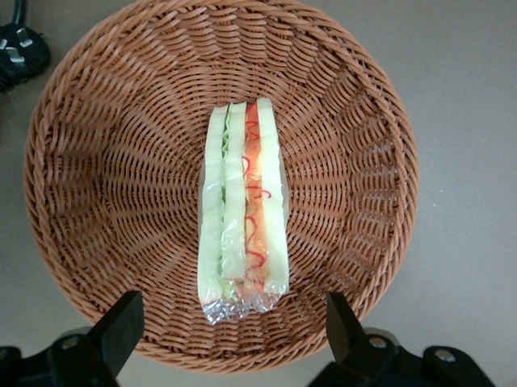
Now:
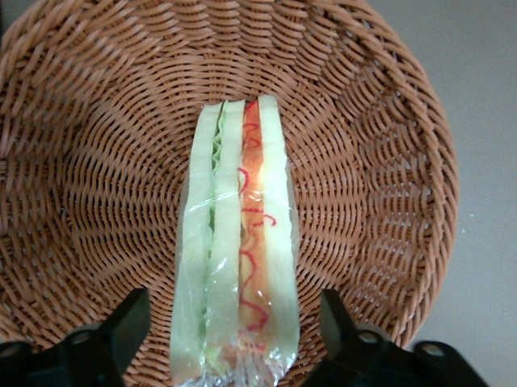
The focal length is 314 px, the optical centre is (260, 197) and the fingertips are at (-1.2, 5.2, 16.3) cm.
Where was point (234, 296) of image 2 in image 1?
[241, 244]
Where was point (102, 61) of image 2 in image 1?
[132, 75]
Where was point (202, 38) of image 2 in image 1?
[210, 53]
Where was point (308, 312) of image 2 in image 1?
[305, 275]
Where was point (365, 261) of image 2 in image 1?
[350, 231]
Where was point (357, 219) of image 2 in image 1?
[342, 197]
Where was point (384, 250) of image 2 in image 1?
[364, 220]
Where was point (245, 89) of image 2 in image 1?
[246, 93]
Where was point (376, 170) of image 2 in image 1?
[356, 155]
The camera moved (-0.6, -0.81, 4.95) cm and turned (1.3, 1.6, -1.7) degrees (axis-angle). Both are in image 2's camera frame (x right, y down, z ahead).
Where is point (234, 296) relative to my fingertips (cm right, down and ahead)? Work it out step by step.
Match in image 1: (241, 244)
Lens distortion: small
Corrected for the turn = (241, 244) rotated by (-1.3, -1.6, 1.7) degrees = (231, 251)
Shift in y = 251 - 296 = -45 px
Pixels from centre = 251 - 197 = 54 px
Depth = (focal length * move down - pixels from centre * move ahead) / shift = (314 * (-0.81) - 54 * 4.95) / (-45) = (-254.34 - 267.3) / (-45) = -521.64 / (-45) = 11.6 cm
Right of the camera = (x - centre x) * depth / focal length = (234 - 260) * 11.6 / 314 = -1.0 cm
Down from the camera = (y - centre y) * depth / focal length = (296 - 197) * 11.6 / 314 = 3.7 cm
Offset = (right, down, depth) - fingertips = (-1.0, 3.7, 11.6) - (-1.2, 5.2, 16.3) = (0.2, -1.5, -4.7) cm
Between the fingers? no
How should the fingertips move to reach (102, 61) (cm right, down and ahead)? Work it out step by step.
Match in image 1: (132, 75)
Lens distortion: small
Corrected for the turn = (132, 75) rotated by (-1.3, -1.6, 1.7) degrees = (126, 78)
Shift in x = 126 - 102 = 24 px
Pixels from centre = 126 - 260 = -134 px
Depth = (focal length * move right - pixels from centre * move ahead) / shift = (314 * (-0.6) - (-134) * 4.95) / 24 = (-188.4 - (-663.3)) / 24 = 474.9 / 24 = 19.8 cm
Right of the camera: about -10.1 cm
Down from the camera: about -8.7 cm
Offset = (right, down, depth) - fingertips = (-10.1, -8.7, 19.8) - (-1.2, 5.2, 16.3) = (-8.9, -13.9, 3.5) cm
Between the fingers? no
